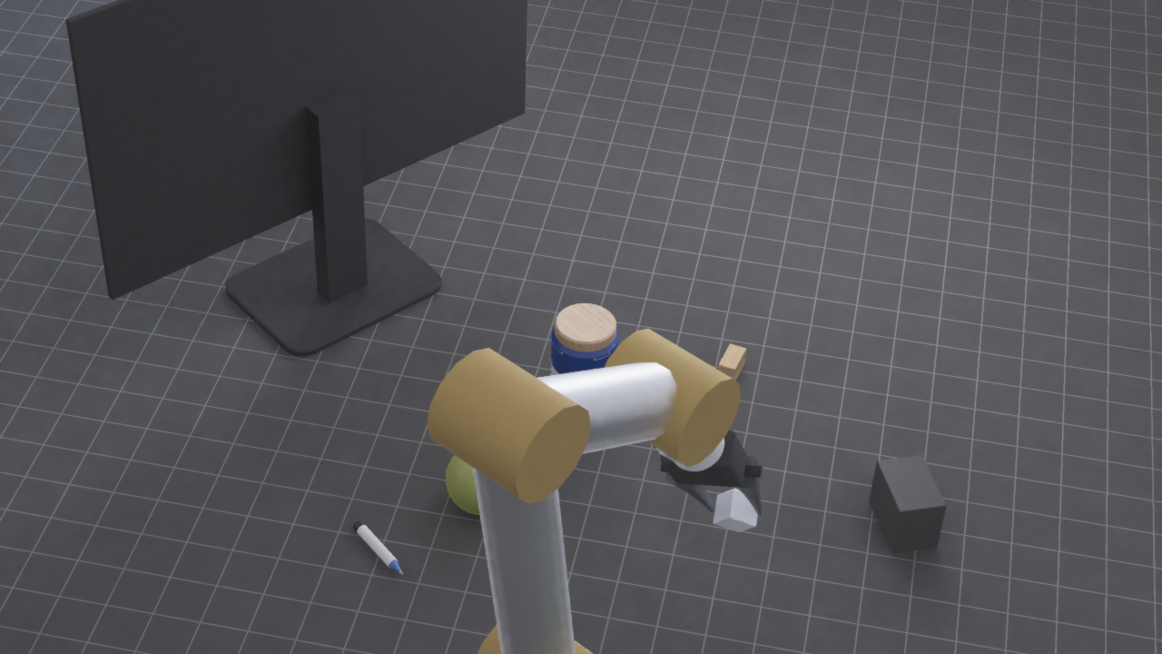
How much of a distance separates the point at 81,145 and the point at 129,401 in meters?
0.494

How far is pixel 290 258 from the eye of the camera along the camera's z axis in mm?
2454

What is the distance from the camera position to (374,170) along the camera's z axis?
2.361m

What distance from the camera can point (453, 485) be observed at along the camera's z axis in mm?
2127

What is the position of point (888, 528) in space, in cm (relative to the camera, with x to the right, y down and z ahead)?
(32.5, 21.3, 214.2)

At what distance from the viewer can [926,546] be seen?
2.145 meters

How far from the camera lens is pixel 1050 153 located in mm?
2691

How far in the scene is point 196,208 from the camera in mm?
2206

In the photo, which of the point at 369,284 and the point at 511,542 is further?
the point at 369,284

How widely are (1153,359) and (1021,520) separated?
332 millimetres

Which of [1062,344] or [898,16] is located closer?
[1062,344]

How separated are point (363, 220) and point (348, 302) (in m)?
0.107

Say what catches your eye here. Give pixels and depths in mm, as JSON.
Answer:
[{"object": "marker", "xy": [377, 546], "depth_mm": 2109}, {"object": "cube", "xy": [734, 511], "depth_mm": 1991}]

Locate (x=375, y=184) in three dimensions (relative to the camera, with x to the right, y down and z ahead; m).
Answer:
(-0.262, -0.181, 2.585)

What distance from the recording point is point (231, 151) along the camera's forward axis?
7.201 feet

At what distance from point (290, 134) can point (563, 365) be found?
396mm

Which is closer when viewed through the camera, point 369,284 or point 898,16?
point 369,284

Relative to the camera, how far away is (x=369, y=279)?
7.974ft
